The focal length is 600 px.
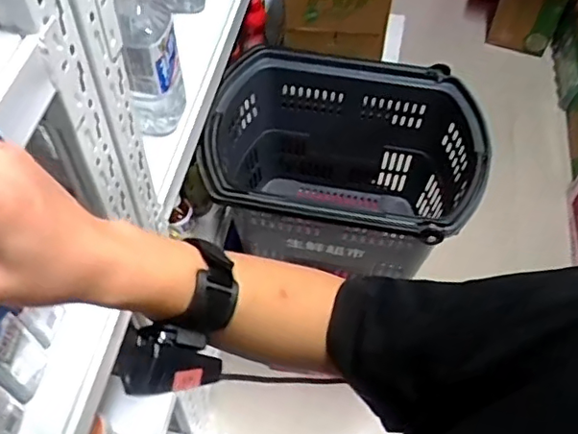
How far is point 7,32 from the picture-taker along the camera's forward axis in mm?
410

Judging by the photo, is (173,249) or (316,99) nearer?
(173,249)

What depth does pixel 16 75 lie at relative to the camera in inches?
16.16

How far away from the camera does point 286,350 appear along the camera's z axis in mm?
425

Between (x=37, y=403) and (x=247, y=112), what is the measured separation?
72.2 centimetres

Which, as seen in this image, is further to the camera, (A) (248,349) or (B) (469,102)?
(B) (469,102)

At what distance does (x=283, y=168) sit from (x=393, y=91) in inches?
12.53

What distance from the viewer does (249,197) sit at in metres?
0.942

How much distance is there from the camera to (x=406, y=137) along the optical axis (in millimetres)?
1247

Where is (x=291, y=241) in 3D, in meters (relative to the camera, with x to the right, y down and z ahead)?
(0.004, 0.045, 1.091)

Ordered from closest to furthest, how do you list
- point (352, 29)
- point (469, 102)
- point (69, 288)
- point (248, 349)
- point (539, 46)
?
point (69, 288) < point (248, 349) < point (469, 102) < point (352, 29) < point (539, 46)

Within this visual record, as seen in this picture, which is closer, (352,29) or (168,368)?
(168,368)

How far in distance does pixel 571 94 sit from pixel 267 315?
2205 millimetres

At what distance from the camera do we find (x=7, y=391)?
0.570 meters

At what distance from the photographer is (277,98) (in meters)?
1.207

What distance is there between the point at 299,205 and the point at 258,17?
62.3cm

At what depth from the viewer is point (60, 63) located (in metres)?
0.444

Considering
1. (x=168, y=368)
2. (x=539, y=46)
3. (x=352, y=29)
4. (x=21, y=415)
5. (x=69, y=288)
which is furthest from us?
(x=539, y=46)

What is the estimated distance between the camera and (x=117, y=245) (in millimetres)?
332

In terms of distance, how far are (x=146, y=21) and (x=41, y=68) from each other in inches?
11.84

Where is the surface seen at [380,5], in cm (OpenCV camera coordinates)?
(16.9, -39.1, 110.1)

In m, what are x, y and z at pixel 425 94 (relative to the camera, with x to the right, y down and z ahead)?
(0.266, -0.238, 1.156)

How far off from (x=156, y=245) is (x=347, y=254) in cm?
77.0
